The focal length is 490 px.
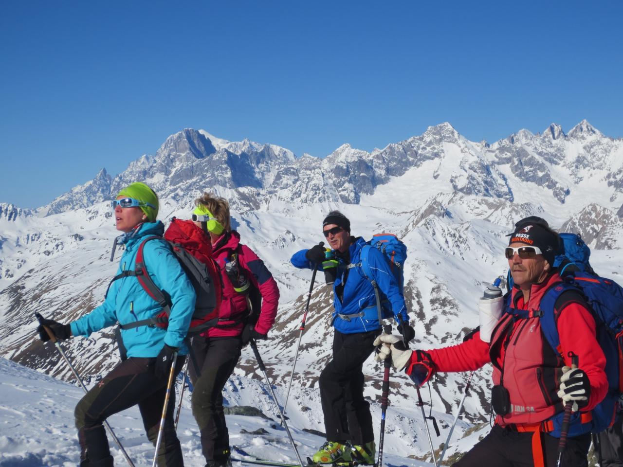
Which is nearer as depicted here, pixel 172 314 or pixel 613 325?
pixel 613 325

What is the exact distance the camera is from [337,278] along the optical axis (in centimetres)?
980

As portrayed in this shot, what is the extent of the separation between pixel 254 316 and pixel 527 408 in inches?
201

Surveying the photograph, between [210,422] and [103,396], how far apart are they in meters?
2.25

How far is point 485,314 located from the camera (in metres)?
5.74

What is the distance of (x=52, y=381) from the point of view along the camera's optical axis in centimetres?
1862

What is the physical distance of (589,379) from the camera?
466cm

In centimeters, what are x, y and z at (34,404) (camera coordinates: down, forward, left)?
(417, 1183, 673)

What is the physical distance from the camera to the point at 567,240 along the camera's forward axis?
28.0 ft

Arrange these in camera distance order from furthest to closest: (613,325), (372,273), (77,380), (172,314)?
(372,273), (77,380), (172,314), (613,325)

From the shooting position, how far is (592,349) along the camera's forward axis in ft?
15.5

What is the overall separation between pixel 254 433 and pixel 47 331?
714 cm

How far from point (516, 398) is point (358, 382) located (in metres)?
4.69

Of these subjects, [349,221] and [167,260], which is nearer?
[167,260]

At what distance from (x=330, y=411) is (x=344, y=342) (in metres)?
1.31

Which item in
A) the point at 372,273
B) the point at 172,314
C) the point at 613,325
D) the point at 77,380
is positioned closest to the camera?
the point at 613,325

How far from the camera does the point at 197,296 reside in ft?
22.5

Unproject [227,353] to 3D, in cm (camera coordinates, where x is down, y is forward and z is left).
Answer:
(208, 844, 145)

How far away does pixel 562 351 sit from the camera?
491 centimetres

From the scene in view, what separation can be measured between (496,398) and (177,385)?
67827 millimetres

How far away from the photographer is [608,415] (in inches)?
195

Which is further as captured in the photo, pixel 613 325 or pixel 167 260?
pixel 167 260

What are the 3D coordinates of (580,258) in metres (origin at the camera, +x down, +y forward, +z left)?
(0.42, 8.20, -4.53)
